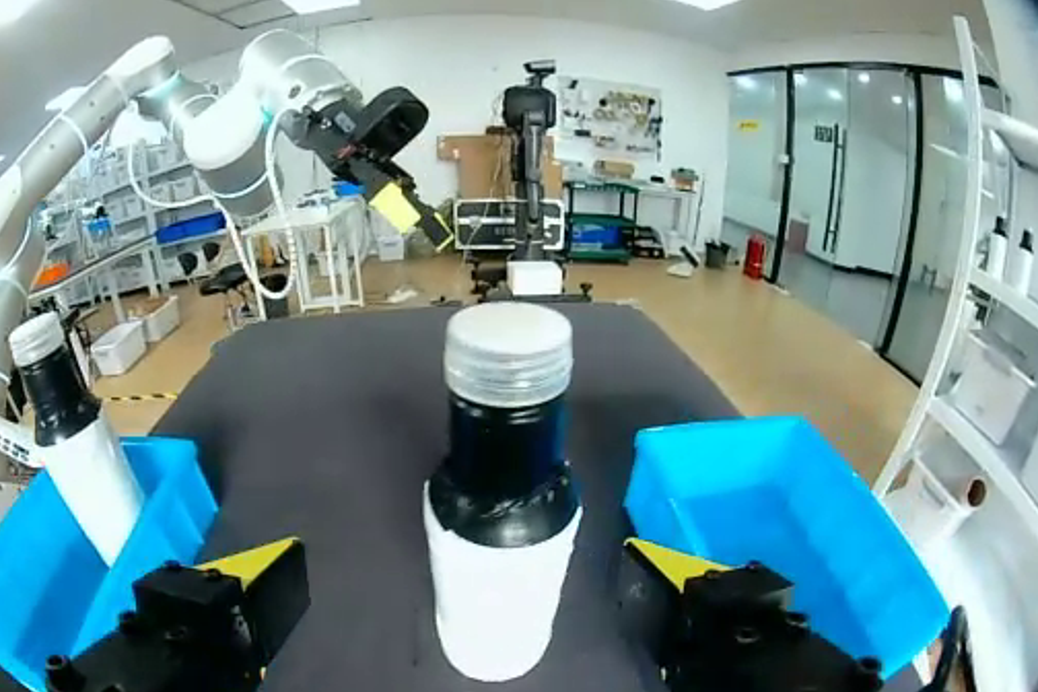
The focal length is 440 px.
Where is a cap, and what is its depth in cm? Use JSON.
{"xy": [509, 347], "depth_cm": 12.4}
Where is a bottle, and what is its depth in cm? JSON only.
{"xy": [503, 509], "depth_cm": 14.5}
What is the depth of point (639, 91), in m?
3.576
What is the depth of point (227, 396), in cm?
47.1
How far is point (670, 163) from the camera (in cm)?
402.5
